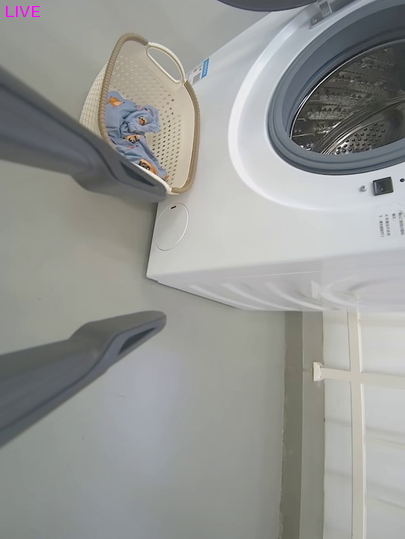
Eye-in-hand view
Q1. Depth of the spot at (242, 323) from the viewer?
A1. About 899 mm

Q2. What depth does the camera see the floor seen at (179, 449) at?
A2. About 652 mm

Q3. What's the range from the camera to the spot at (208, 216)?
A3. About 513 mm

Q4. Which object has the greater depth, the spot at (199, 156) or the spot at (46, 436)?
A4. The spot at (199, 156)

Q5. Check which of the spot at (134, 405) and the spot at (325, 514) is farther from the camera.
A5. The spot at (325, 514)

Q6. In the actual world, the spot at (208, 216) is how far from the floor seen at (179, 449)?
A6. About 523 mm

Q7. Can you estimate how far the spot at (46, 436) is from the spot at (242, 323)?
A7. About 592 mm

